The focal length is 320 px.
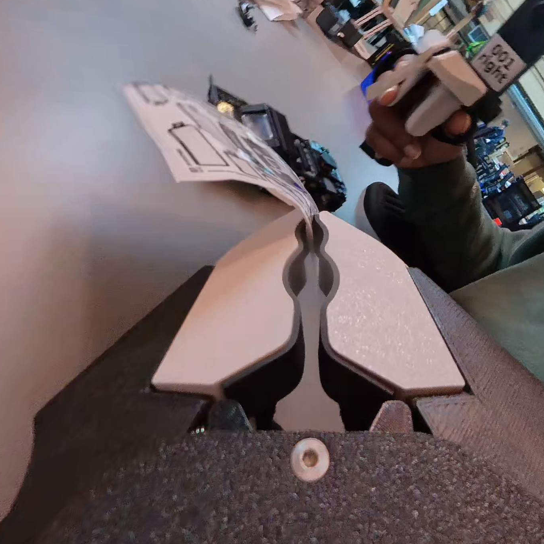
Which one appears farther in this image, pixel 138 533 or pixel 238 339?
pixel 238 339

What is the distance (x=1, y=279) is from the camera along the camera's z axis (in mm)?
137

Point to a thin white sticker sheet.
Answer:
(206, 141)

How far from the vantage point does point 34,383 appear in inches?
5.19

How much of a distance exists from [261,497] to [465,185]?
385mm

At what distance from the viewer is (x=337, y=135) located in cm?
45.7

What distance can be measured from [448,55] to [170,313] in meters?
0.208

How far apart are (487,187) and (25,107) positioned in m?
5.389

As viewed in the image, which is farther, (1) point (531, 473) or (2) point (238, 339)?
(2) point (238, 339)

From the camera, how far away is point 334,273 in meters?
0.092

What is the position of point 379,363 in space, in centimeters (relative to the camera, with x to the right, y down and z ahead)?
(2.3, 1.9, 6.8)

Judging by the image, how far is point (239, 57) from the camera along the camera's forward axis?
35.3 cm

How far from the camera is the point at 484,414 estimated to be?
57mm

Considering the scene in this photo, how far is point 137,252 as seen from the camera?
17.6 cm

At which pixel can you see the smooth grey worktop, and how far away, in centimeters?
(35, 62), 18.4 centimeters

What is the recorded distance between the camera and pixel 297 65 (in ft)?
1.564

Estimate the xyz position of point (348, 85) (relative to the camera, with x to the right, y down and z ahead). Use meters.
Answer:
(0.177, -0.426, 0.667)

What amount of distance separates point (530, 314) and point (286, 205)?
23.0 centimetres
